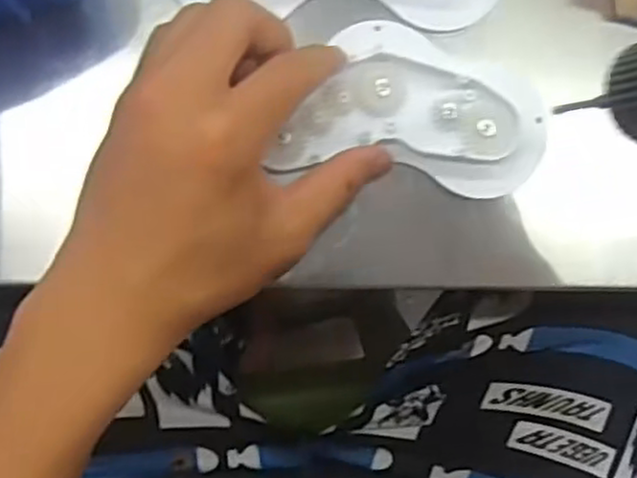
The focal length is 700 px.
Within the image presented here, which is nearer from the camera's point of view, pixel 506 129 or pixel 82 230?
pixel 82 230

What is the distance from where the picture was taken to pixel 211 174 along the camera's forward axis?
0.238 m

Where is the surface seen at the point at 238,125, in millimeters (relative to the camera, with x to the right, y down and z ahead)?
(-27, -39, 241)

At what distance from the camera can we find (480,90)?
0.310 m

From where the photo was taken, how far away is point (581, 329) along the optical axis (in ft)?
1.583

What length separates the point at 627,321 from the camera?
0.480 m

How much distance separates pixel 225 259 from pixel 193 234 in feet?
0.051

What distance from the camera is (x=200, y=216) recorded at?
0.243m

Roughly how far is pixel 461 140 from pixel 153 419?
0.256 metres

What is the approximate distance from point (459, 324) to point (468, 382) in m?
0.046

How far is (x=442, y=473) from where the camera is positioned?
46.9 cm

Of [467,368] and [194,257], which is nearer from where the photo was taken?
[194,257]

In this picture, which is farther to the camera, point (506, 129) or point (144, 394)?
point (144, 394)

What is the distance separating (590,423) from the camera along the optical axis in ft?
1.529

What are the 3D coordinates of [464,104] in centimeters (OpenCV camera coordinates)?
(6.6, -6.1, 31.3)

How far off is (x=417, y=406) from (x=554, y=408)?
3.65 inches

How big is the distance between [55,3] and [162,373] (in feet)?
0.786

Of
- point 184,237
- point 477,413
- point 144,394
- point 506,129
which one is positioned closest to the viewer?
point 184,237

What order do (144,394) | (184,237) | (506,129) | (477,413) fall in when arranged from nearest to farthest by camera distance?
(184,237) < (506,129) < (144,394) < (477,413)

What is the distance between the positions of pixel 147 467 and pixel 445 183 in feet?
0.849

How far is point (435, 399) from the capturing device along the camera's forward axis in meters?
0.499

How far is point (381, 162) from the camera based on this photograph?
298mm

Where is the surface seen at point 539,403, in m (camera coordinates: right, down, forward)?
(0.148, 0.109, 0.472)
